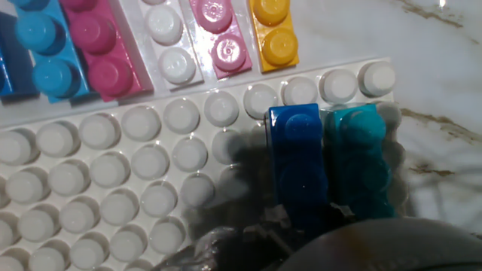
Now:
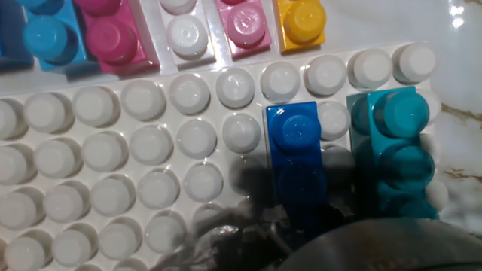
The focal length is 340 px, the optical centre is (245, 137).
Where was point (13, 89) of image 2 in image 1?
[23, 117]
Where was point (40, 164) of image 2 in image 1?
[54, 184]
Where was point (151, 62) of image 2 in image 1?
[145, 89]
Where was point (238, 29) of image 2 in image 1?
[221, 58]
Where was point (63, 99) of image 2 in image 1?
[69, 126]
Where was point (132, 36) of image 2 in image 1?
[129, 71]
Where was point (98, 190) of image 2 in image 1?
[106, 204]
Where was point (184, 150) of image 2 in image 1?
[179, 165]
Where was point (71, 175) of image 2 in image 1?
[81, 192]
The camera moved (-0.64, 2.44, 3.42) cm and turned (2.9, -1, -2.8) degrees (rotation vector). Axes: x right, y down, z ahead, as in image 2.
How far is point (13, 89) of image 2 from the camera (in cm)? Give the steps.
Match in image 1: (23, 117)
Lens distortion: small
With the camera's turn undone = (23, 117) rotated by (-2.9, 1, 2.8) degrees = (33, 124)
Shift in y = 124 - 89 = 35 px
Pixels from centre = 124 - 137 = -13 px
Depth = (focal length * move down - pixels from centre * move ahead) / shift = (340 * 2.44 - (-13) * 3.42) / 35 = (829.6 - (-44.46)) / 35 = 874.06 / 35 = 25.0 cm
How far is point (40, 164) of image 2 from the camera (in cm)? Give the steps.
Match in image 1: (54, 184)
Lens distortion: small
With the camera's turn undone = (54, 184) rotated by (-2.9, 1, 2.8) degrees = (58, 192)
Shift in y = 192 - 164 = 28 px
Pixels from centre = 192 - 137 = 55 px
Depth = (focal length * move down - pixels from centre * move ahead) / shift = (340 * 2.44 - 55 * 3.42) / 28 = (829.6 - 188.1) / 28 = 641.5 / 28 = 22.9 cm
